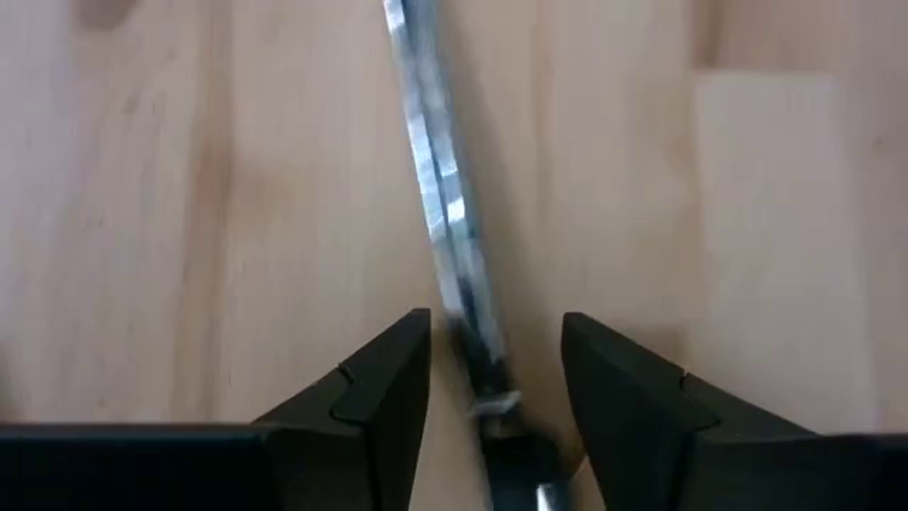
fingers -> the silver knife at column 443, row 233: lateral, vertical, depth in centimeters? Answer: Estimate: 1.4 centimetres left, 2.2 centimetres up and 1.3 centimetres forward.
